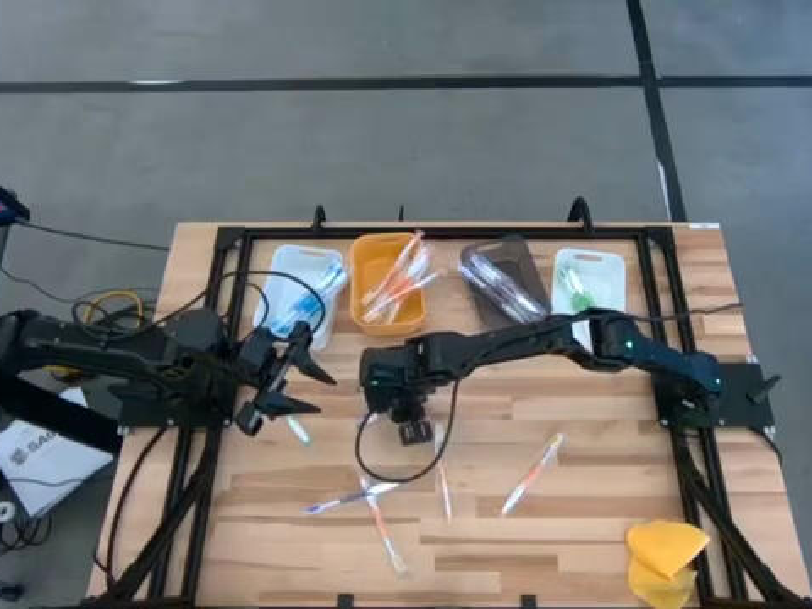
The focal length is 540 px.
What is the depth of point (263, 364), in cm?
78.1
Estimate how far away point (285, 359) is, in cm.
81.3
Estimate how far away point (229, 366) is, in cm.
77.7
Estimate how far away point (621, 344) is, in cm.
74.8
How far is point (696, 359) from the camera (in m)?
0.89
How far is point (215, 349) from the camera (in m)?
0.76
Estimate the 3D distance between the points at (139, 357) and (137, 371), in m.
0.11
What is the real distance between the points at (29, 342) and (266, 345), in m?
0.34
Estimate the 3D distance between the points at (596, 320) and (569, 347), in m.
0.06
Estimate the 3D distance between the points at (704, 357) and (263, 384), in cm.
71.7
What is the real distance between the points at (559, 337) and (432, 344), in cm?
19.5
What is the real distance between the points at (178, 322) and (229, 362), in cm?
9.4
